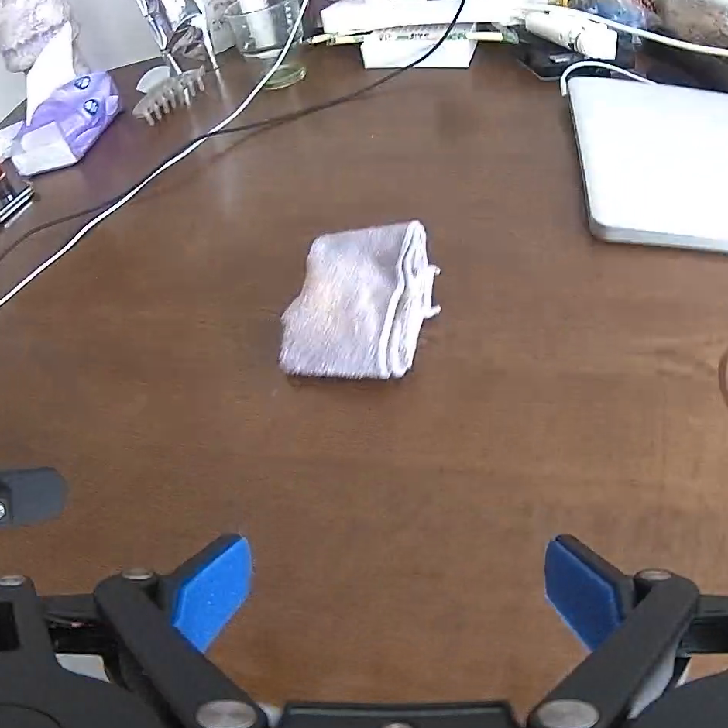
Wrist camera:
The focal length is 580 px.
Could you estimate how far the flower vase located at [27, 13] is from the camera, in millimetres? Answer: 546mm.
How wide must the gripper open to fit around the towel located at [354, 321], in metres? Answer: 0.085m.
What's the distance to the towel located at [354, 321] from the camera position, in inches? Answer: 13.5in.
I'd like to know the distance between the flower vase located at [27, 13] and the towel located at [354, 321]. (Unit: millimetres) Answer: 739mm.
